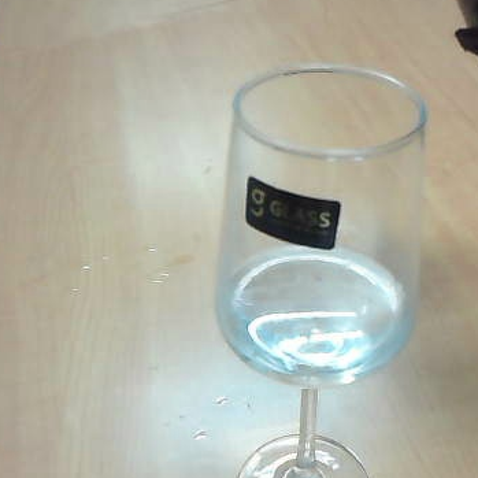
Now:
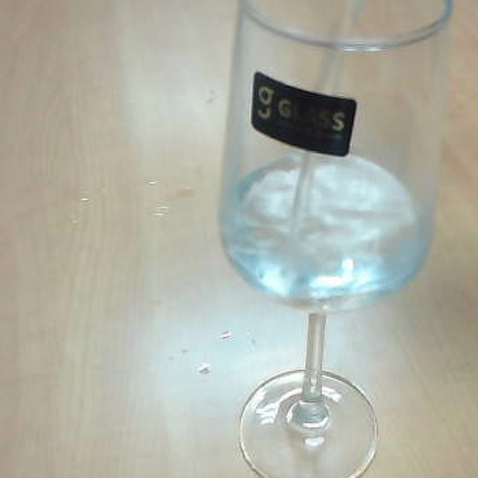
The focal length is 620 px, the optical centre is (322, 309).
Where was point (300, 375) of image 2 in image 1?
[295, 440]
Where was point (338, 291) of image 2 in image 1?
[329, 370]
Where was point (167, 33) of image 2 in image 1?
[168, 106]
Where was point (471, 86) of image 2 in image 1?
[458, 154]
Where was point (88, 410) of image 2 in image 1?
out of view
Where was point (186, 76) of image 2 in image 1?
[186, 146]
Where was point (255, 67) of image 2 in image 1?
[248, 173]
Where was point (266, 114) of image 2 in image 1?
[259, 212]
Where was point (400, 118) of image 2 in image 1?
[382, 215]
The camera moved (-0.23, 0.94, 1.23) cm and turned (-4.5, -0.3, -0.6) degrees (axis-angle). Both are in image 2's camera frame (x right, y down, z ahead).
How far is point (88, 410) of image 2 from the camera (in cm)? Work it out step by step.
Match in image 1: out of view, so can't triangulate
Depth by eye ≈ 32.9 cm
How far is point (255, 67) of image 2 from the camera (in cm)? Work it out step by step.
Match in image 1: (248, 173)
Lens distortion: small
With the camera's turn undone = (248, 173) rotated by (4.5, 0.3, 0.6) degrees = (252, 120)
Shift in y = 120 - 67 = 53 px
Pixels from centre = 120 - 309 = -189 px
Depth = (focal length × move down - pixels from centre × move ahead) / shift = (620 × 0.94 - (-189) × 1.23) / 53 = (582.8 - (-232.47)) / 53 = 815.27 / 53 = 15.4 cm
